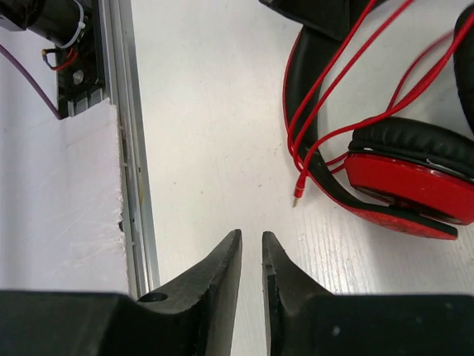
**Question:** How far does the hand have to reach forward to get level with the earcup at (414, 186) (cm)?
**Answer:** Approx. 3.0 centimeters.

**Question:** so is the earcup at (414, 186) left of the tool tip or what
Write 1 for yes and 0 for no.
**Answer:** 0

